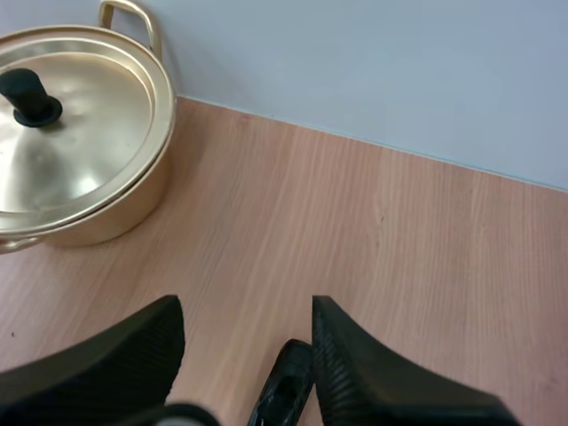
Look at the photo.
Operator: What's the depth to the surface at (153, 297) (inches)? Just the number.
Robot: 9.8
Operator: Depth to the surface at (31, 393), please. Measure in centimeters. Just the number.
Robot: 6.0
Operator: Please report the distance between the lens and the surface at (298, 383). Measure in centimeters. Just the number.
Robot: 20.9
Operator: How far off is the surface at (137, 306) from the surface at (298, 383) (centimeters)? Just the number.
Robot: 12.6
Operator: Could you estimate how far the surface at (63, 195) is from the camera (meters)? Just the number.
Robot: 0.201
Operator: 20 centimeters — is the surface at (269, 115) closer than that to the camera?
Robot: No
